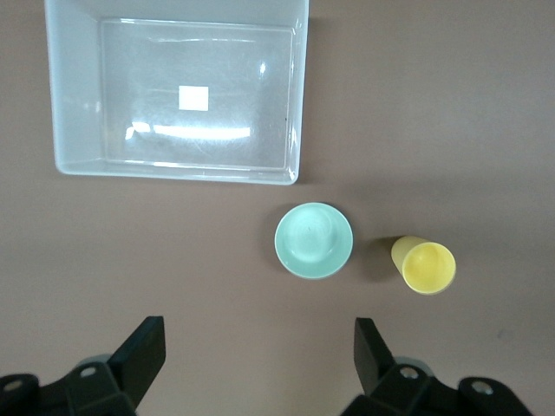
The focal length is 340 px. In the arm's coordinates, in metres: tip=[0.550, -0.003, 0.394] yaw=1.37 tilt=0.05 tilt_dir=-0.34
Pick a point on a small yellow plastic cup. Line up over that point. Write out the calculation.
Small yellow plastic cup: pixel (425, 263)
Going straight down, the gripper lands at: (275, 217)
Error right in the picture: about 0.233 m
Error up in the picture: about -0.071 m
Picture right, in the arm's axes = (cos(yaw), sin(yaw)) = (cos(1.37), sin(1.37)) = (0.199, 0.980)
Picture up, in the arm's axes = (-sin(yaw), cos(yaw)) = (-0.980, 0.199)
Move = error right * picture right + error up * picture up = 0.233 * (0.199, 0.980) + (-0.071) * (-0.980, 0.199) = (0.116, 0.214) m
Target = tip + move = (0.550, -0.003) + (0.116, 0.214) = (0.666, 0.211) m
Distance to move = sqrt(0.116^2 + 0.214^2) = 0.243 m
Lined up already (within 0.02 m)? 0.243 >= 0.02, so no
